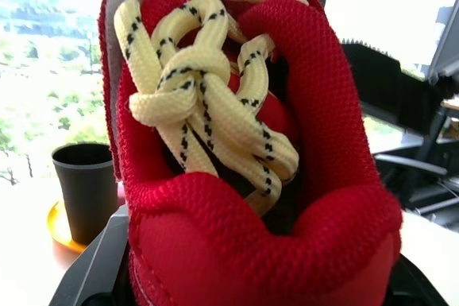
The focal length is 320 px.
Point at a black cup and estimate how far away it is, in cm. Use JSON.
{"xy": [85, 187], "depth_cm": 36.3}
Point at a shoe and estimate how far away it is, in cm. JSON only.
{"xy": [252, 238], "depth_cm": 5.3}
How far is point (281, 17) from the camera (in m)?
0.06
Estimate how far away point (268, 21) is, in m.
0.07
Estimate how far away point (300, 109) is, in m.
0.07
